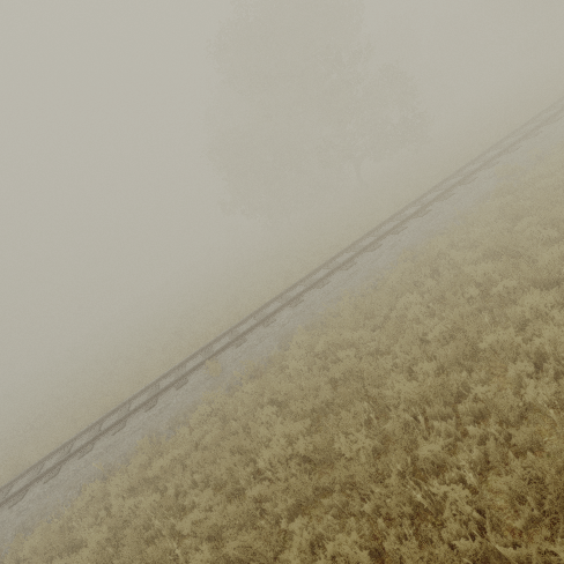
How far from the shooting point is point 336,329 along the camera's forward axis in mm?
10008

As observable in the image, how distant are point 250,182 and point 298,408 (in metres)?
30.2

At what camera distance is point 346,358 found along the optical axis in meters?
8.86

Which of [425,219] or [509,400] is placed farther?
[425,219]

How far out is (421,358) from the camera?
7463 mm

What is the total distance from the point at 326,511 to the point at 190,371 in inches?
315

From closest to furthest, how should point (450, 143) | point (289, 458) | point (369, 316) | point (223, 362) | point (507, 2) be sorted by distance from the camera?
point (289, 458)
point (369, 316)
point (223, 362)
point (450, 143)
point (507, 2)

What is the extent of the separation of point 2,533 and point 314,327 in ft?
35.4

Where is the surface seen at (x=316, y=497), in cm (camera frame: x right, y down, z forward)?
(52, 341, 589)

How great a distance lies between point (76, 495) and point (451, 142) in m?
31.6

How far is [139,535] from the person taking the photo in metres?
6.74

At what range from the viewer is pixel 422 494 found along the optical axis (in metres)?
4.96

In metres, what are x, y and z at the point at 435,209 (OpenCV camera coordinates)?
(5.74, -2.73, 14.43)

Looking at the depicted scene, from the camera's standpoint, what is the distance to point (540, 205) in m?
10.2

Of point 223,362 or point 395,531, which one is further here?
point 223,362

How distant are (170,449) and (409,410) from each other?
5982 mm

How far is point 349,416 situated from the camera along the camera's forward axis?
261 inches

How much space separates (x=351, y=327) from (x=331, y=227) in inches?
654

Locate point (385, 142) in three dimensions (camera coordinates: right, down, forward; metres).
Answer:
(7.69, -10.47, 28.45)

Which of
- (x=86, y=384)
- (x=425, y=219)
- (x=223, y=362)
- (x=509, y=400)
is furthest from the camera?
(x=86, y=384)

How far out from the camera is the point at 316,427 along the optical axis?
23.6 ft

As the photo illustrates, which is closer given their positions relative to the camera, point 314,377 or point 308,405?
point 308,405

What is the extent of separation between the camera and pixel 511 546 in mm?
4018
